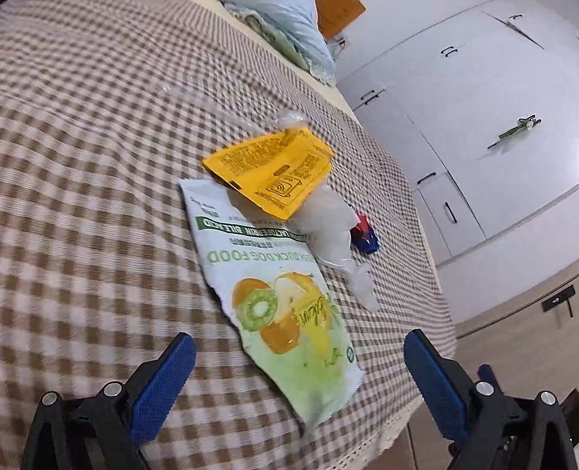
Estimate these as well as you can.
Query: What distance separates the spot at 215,219 from the camera (meters)? Round it. Use a full sentence.
Result: The image puts the spot at 215,219 at a depth of 0.15 meters.
Query: Give the depth of the spot at 142,120 relative to the camera. (Unit: meters) Round it. Use a full sentence.
Result: The spot at 142,120 is at a depth of 0.15 meters.
Query: Camera distance of the spot at 437,106 (meters)? Round it. Use a full sentence.
Result: Seen from the camera, the spot at 437,106 lies at a depth of 1.30 meters.
Query: Depth to the spot at 411,175, please. (Unit: meters) Round it. Use a full sentence.
Result: The estimated depth of the spot at 411,175 from the camera is 1.35 meters.
Query: Distance, the spot at 309,102 to the spot at 411,175 (meters)? Round it. Use a full sentence.
Result: The spot at 411,175 lies at a distance from the spot at 309,102 of about 1.01 meters.
Query: camera to the spot at 297,82 distance pls
(Unit: meters) Round it. Use a full sentence.
Result: The distance between the lens and the spot at 297,82 is 0.60 meters.
Query: How far into the scene is the spot at 208,462, counting from the camera (meters)? Round it. Use a full sentence.
Result: Looking through the camera, the spot at 208,462 is about 0.07 meters away.
Query: What's the distance to the spot at 309,102 from the camera position (meters)? Round it. Use a full sentence.
Result: The spot at 309,102 has a depth from the camera of 0.56 meters.
